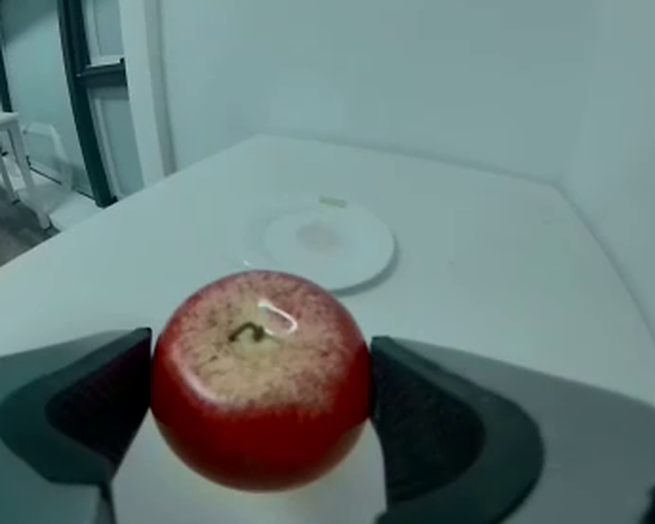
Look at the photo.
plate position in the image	<324, 244>
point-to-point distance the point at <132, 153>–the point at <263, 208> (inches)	54.3
